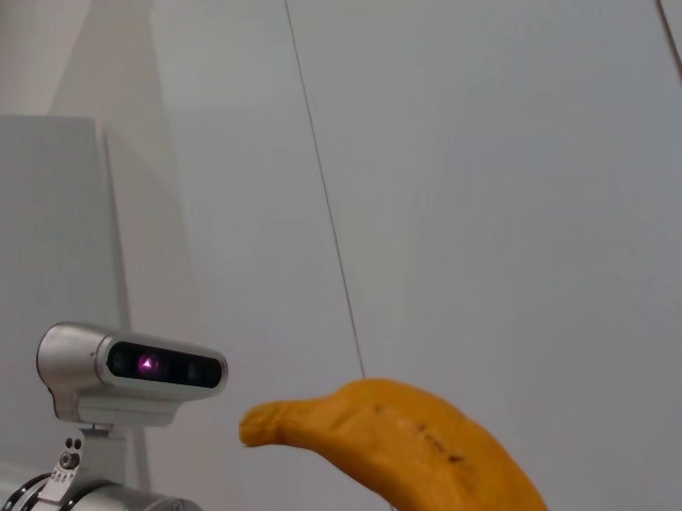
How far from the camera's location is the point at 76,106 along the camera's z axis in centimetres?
134.7

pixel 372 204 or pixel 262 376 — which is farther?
pixel 262 376

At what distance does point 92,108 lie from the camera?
4.130ft

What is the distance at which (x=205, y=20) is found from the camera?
831 millimetres

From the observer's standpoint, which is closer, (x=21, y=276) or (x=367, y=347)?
(x=367, y=347)

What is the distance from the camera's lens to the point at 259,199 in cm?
76.3

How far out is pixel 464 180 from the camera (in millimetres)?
503

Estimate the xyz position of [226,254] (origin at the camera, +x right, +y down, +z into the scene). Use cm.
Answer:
(-16.0, -0.4, 84.7)

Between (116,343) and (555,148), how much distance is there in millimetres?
314

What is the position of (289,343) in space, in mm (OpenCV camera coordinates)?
(-68, 98, 739)

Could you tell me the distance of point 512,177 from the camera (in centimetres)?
46.7

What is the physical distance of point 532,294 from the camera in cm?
46.1

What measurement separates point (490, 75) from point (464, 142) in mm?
53

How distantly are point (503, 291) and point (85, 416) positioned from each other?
313mm

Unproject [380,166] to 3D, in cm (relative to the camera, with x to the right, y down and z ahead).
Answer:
(3.0, -8.3, 58.1)

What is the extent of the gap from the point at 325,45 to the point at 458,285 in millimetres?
279

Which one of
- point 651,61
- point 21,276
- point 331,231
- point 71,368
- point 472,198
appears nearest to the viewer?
point 71,368

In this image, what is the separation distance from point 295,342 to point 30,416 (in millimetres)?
630

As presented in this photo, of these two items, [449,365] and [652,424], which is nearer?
[652,424]

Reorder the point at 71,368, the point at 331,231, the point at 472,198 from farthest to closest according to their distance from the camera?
the point at 331,231 > the point at 472,198 > the point at 71,368

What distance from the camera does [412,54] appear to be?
53.6 cm

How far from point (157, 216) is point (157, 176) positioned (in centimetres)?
6.5

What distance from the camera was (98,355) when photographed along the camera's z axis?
247mm
